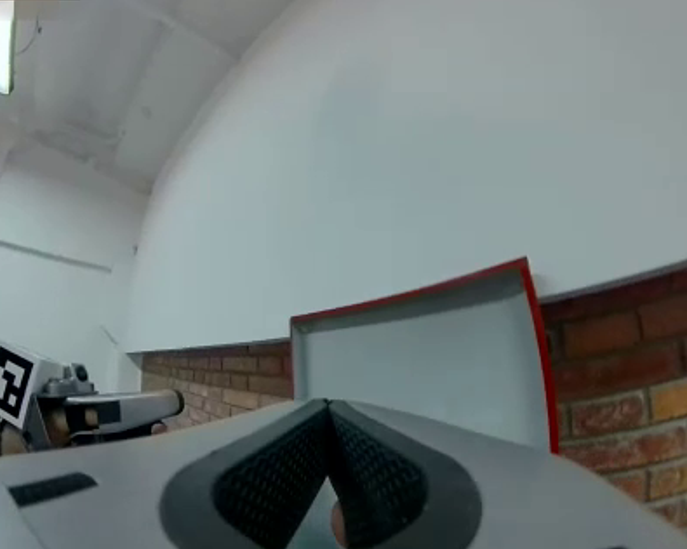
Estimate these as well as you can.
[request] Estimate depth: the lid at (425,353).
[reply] Around 307 mm.
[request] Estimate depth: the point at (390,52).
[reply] Around 462 mm.
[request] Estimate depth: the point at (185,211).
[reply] Around 1144 mm.
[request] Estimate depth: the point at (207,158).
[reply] Around 1095 mm.
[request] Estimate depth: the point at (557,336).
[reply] Around 320 mm.
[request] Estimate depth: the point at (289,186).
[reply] Around 579 mm.
